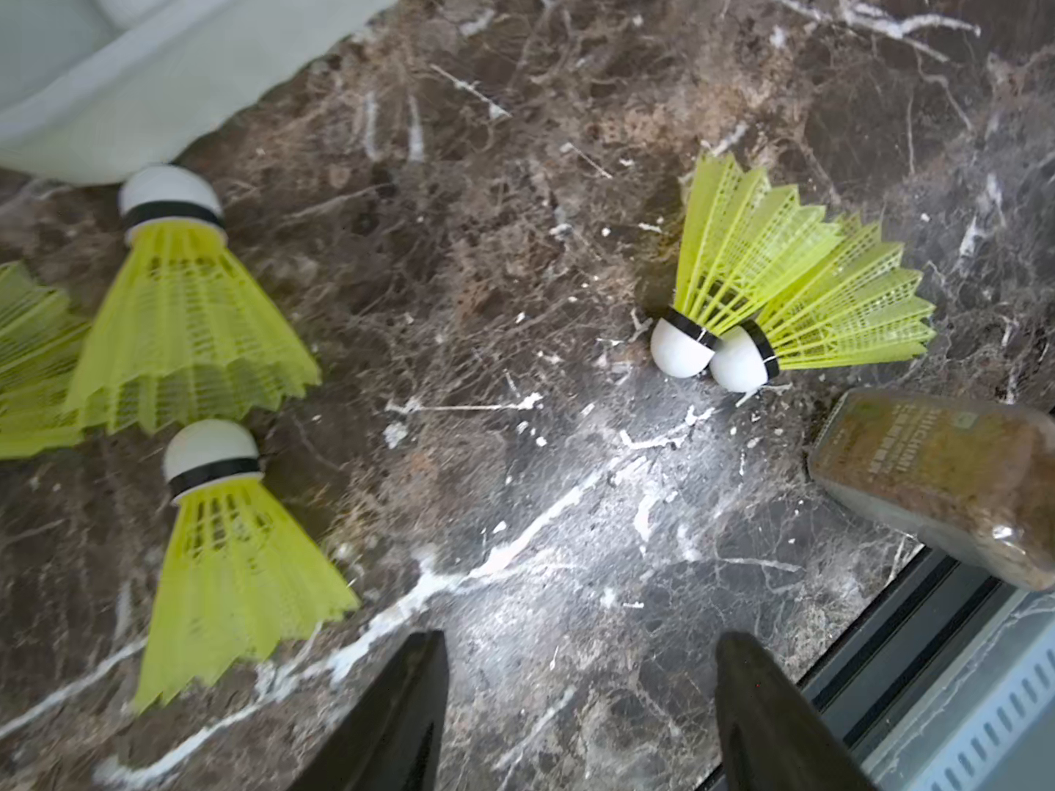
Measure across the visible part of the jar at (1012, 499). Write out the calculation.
Actual size: about 5.4 cm
Edge pixels: (986, 569), (1046, 413)
Apparent size = sqrt((1046 - 986)^2 + (569 - 413)^2) = 167 px
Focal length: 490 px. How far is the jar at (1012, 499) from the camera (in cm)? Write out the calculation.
Depth = focal length * actual size / apparent size = 490 * 5.4 / 167 = 15.8 cm
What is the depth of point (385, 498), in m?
0.20
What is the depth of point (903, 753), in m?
0.26
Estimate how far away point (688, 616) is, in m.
0.23
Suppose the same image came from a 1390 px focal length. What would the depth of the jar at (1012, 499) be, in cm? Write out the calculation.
Depth = focal length * actual size / apparent size = 1390 * 5.4 / 167 = 44.9 cm
